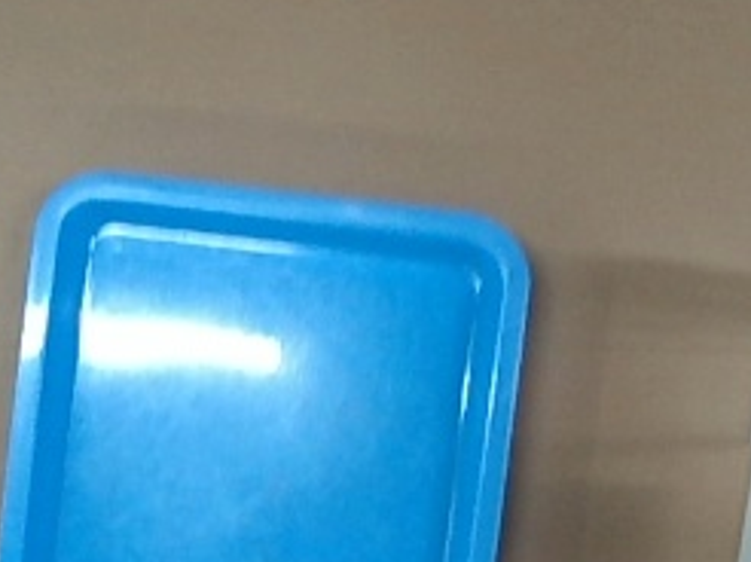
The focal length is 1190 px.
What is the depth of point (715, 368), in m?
0.642
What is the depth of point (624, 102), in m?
0.639
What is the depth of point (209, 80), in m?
0.648
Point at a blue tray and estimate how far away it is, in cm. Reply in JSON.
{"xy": [270, 380], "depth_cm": 65.1}
